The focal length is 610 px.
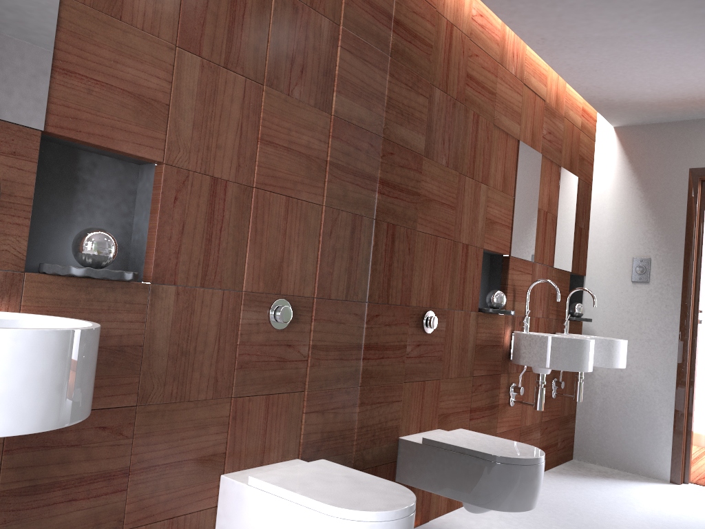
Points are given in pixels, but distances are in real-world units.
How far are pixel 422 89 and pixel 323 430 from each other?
50.4 inches

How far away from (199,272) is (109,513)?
0.65m

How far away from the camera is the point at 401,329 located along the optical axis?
7.22 ft

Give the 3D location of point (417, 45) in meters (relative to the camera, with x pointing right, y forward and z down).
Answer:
(0.24, 2.29, -0.82)

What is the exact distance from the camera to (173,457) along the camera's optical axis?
1.67 metres

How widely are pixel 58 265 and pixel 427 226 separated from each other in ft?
4.06

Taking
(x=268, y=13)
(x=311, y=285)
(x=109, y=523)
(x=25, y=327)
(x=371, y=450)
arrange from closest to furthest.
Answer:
(x=25, y=327)
(x=109, y=523)
(x=268, y=13)
(x=311, y=285)
(x=371, y=450)

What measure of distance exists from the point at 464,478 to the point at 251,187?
45.5 inches

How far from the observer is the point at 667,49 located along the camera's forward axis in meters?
1.74

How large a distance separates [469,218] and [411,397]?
657mm

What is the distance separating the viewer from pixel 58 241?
4.99ft

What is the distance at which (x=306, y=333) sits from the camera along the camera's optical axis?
2059 mm

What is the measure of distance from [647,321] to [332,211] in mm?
1048

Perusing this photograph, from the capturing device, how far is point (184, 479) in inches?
66.9

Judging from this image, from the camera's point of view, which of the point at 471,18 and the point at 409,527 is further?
the point at 471,18

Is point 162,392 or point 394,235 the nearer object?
point 162,392

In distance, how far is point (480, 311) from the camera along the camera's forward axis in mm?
2016

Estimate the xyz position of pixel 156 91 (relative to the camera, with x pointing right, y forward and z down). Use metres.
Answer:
(-0.51, 1.59, -0.45)

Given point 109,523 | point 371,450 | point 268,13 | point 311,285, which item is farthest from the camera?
point 371,450

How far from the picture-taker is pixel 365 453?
2244 millimetres

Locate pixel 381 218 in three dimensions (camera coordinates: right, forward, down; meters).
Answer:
(0.11, 2.31, -0.18)

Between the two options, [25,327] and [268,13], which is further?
[268,13]

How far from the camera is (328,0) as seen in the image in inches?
82.1
